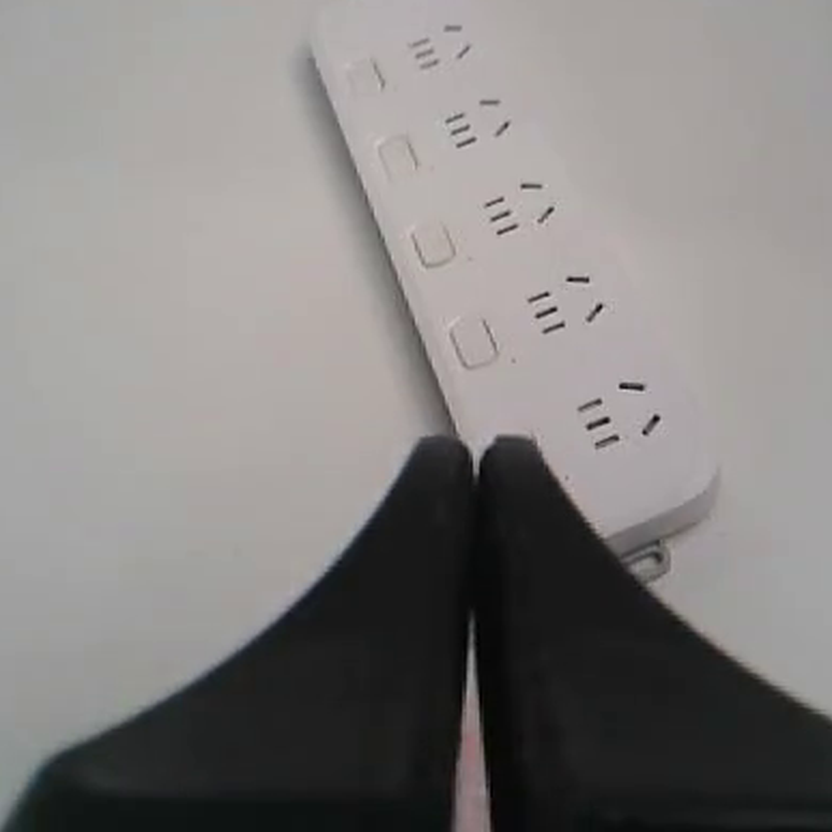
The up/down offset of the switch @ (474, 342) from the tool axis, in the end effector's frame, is 2.7 in down.
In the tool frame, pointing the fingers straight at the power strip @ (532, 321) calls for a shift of 0.9 in to the right and 2.4 in down.
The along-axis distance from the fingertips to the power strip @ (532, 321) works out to 8.5 in.
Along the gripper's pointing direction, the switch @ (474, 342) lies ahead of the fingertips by 8.3 in.
